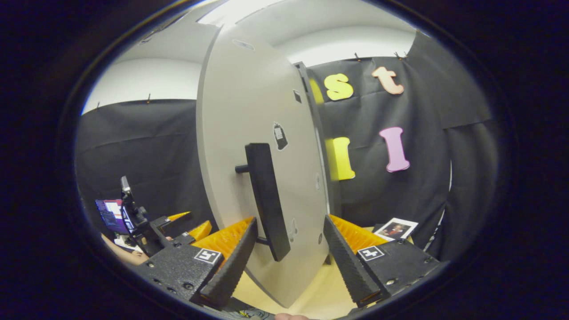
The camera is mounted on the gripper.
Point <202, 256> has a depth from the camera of 6.2 cm.
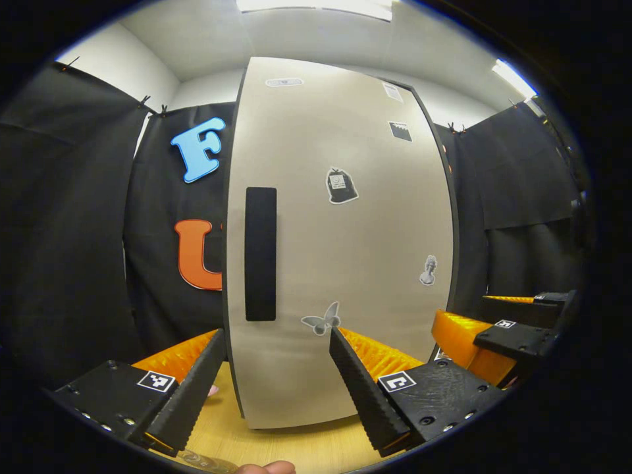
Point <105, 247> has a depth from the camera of 47.3 cm.
